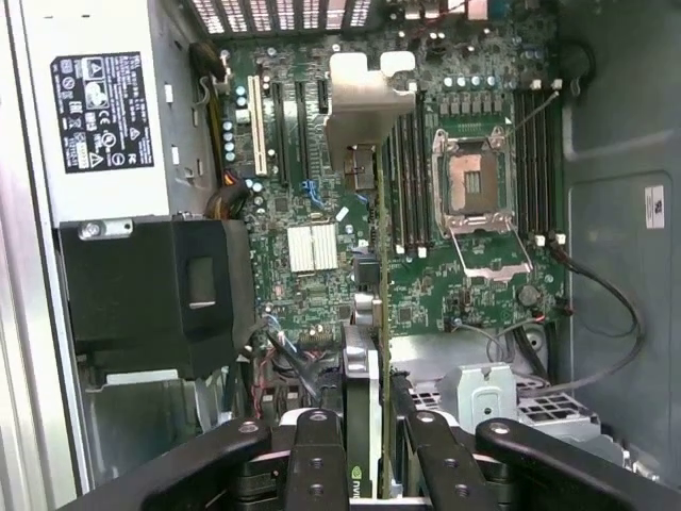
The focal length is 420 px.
Tell me the distance from the camera to point 570,84. Give it in cm. Just the number.
Answer: 38.5
Tell me the distance from the camera to point 94,402. Give it in cm. Just the number.
Answer: 26.4
Please compute the straight-line distance between point 32,231 and point 467,257. Give it in cm. Just the number.
Answer: 41.8
